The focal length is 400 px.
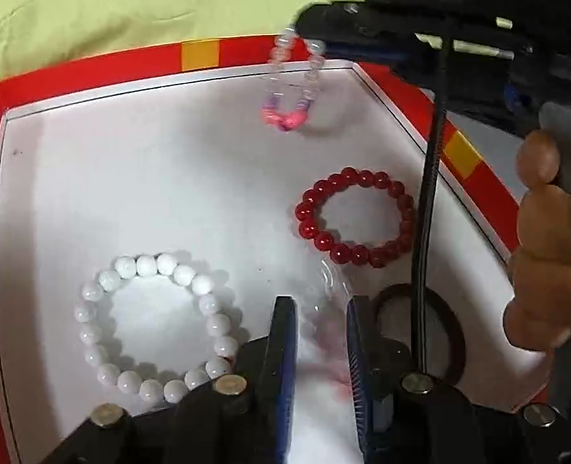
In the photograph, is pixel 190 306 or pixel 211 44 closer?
pixel 190 306

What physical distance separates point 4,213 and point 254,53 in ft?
0.611

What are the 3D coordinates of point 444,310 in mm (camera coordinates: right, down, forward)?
(73, 37, 173)

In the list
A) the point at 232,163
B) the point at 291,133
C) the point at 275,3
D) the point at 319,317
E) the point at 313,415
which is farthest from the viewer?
the point at 275,3

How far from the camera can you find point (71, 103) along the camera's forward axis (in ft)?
0.715

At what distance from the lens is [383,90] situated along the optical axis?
26.6 centimetres

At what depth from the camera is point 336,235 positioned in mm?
191

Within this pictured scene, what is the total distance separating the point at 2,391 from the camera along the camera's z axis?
0.408ft

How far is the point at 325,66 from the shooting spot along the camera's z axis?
0.276 meters

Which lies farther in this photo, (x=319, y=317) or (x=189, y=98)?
(x=189, y=98)

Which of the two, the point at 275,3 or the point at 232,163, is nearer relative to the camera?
the point at 232,163

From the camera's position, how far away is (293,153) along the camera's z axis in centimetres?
22.0

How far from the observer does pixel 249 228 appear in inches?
7.40

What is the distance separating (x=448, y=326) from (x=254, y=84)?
0.621 ft

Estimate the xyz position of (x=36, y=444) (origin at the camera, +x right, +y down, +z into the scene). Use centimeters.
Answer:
(-9.9, 8.5, 11.9)

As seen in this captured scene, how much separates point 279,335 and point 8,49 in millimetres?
230

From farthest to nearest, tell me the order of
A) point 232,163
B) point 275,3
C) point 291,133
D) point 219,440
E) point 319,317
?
point 275,3 → point 291,133 → point 232,163 → point 319,317 → point 219,440

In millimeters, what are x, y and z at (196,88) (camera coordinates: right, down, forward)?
(-58, -91, 240)

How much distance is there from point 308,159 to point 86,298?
0.448 feet

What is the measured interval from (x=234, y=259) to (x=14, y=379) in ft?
0.375

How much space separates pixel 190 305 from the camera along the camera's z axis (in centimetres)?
16.3

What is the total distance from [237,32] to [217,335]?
0.204m

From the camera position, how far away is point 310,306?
17.0 centimetres
